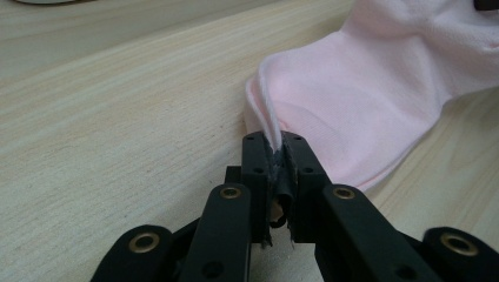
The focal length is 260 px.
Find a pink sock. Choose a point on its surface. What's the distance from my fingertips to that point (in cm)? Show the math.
Where the fingertips would meet: pixel (271, 158), depth ≈ 11.4 cm
Pink sock: pixel (354, 91), depth ≈ 14.1 cm
Ahead = object depth − fingertip depth = 14.1 − 11.4 = 2.7 cm
Right of the fingertips ≈ 4.9 cm
Down from the fingertips ≈ -3.5 cm
Straight-line distance = √(ahead² + right² + down²) = √(2.7² + 4.9² + (-3.5)²) = 6.6 cm
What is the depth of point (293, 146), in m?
0.087
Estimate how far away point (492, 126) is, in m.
0.164
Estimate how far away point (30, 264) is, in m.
0.082
